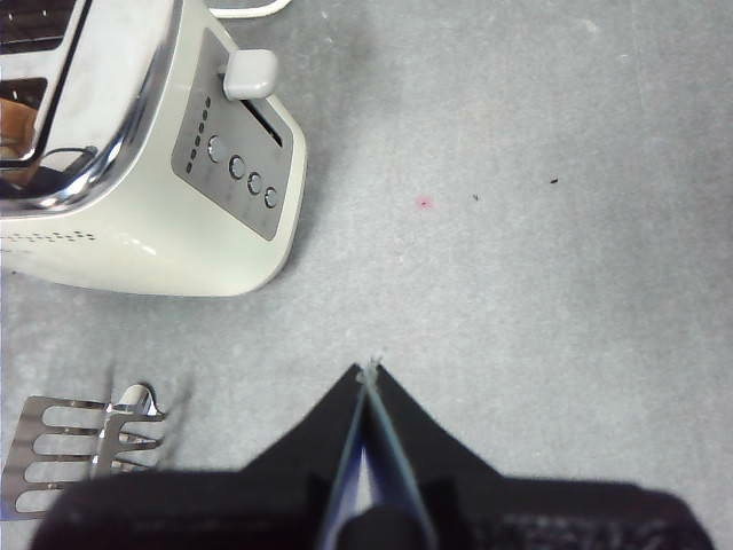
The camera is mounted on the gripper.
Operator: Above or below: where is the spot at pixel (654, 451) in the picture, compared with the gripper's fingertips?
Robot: In the picture, the spot at pixel (654, 451) is below the gripper's fingertips.
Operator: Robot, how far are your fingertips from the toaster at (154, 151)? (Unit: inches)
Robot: I'd put it at 6.5 inches.
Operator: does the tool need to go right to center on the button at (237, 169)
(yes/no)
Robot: no
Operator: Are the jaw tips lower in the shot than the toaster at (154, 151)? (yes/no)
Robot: Yes.
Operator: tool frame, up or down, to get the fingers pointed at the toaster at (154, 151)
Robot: The gripper should go up.
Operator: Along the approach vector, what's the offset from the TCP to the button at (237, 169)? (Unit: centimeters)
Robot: Something like 18.1 centimeters.
